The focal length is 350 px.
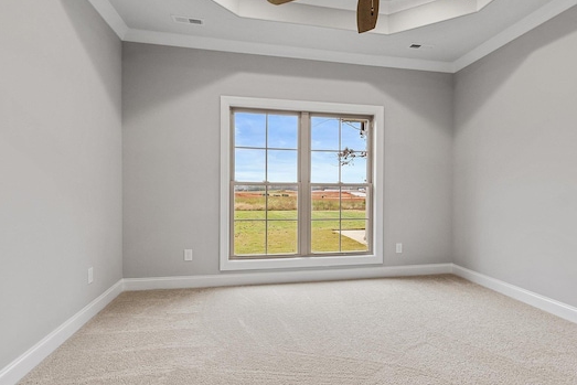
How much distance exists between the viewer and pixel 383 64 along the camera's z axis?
13.5 ft

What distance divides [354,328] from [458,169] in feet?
8.39

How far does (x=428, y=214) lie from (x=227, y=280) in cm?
254

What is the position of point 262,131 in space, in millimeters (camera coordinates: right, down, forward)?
(-301, -713, 4052)

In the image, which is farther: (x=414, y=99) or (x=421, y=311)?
(x=414, y=99)

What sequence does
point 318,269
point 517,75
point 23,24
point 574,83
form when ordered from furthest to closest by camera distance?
point 318,269, point 517,75, point 574,83, point 23,24

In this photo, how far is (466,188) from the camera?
405 centimetres

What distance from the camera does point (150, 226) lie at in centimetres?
376

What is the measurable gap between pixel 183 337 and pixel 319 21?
9.97ft

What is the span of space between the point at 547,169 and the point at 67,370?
153 inches

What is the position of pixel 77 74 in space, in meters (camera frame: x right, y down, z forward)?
(-1.59, -0.90, 2.71)

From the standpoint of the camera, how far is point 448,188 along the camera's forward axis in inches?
169

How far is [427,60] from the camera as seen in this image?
4150mm

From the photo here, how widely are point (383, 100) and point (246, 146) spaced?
175 centimetres

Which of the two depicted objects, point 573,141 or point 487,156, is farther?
point 487,156

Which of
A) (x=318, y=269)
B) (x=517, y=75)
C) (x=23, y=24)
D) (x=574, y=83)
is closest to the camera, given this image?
(x=23, y=24)

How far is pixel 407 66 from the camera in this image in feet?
13.6

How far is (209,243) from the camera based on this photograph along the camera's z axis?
3858 millimetres

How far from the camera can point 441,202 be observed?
4285mm

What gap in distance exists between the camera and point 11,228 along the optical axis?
201 centimetres

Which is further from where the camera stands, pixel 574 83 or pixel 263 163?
pixel 263 163

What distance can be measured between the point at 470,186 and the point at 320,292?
7.08 ft

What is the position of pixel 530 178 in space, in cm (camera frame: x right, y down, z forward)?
(229, -14, 312)
